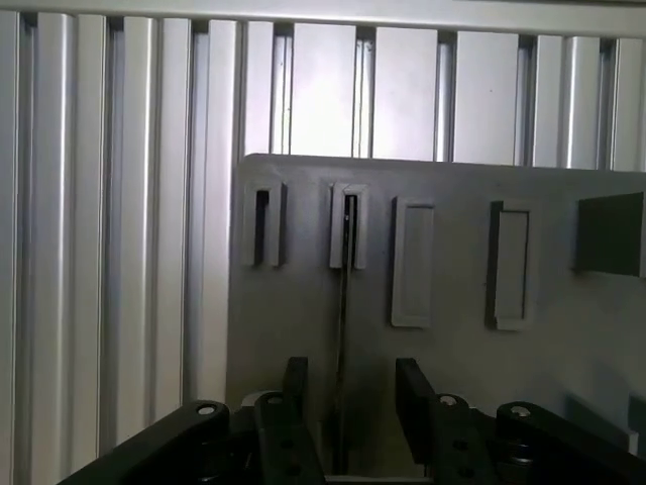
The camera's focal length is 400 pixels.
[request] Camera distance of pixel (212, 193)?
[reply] Somewhere near 7.5 inches.
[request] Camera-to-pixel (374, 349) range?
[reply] Roughly 7.3 inches from the viewpoint.
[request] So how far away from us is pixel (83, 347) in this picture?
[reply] 7.5 inches or so.
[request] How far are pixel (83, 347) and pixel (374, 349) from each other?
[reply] Looks like 5.5 inches.
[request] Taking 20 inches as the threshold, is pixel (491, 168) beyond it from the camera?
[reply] No
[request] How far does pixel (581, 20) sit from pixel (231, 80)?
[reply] Approximately 6.8 inches.
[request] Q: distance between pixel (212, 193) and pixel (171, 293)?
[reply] Around 2.0 inches, point to point.
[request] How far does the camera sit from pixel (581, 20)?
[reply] Roughly 7.6 inches from the viewpoint.
